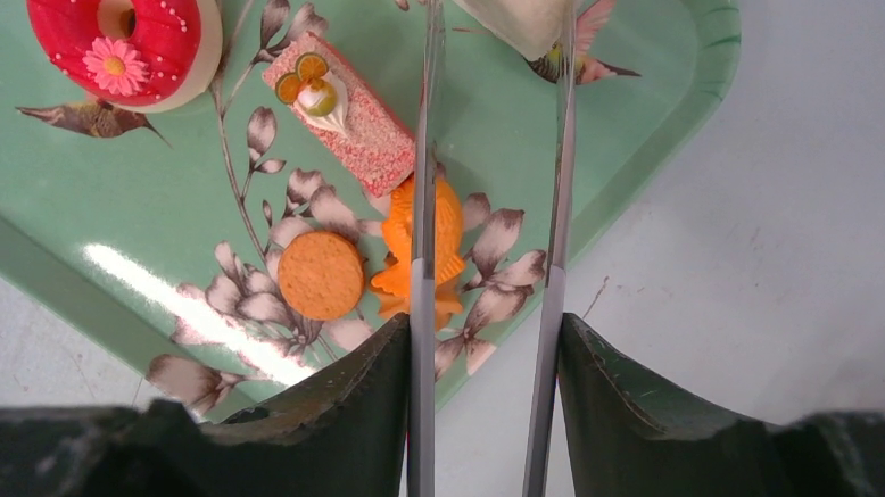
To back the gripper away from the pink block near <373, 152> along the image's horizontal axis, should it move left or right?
Right
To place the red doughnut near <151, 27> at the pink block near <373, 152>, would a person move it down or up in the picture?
Down
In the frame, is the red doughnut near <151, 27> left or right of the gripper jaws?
Left
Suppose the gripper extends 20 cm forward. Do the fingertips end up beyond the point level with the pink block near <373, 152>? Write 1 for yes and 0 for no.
1
